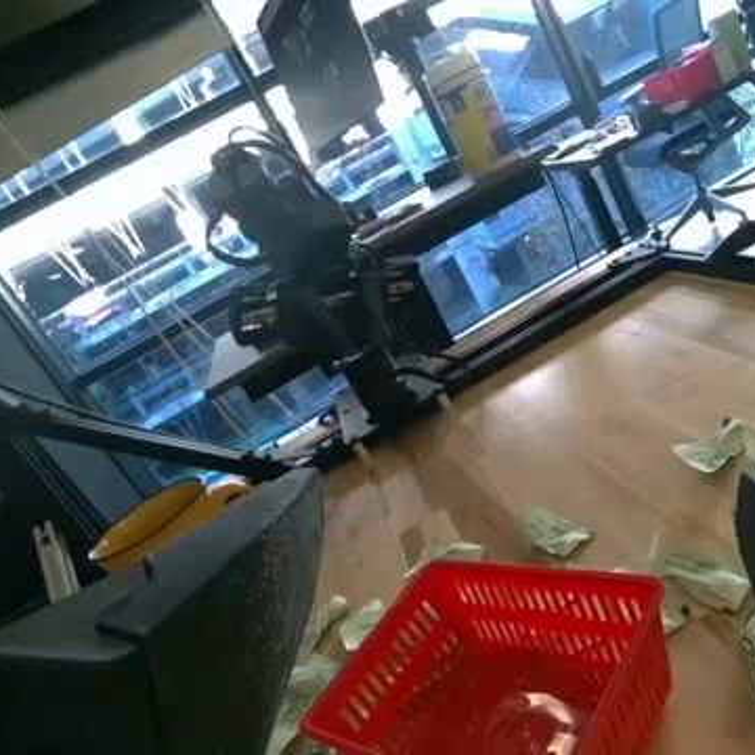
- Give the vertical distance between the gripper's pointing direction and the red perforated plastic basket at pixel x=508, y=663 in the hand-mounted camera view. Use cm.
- Approximately 21.8 cm down.
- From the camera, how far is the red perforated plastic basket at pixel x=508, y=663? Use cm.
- About 36.9 cm.
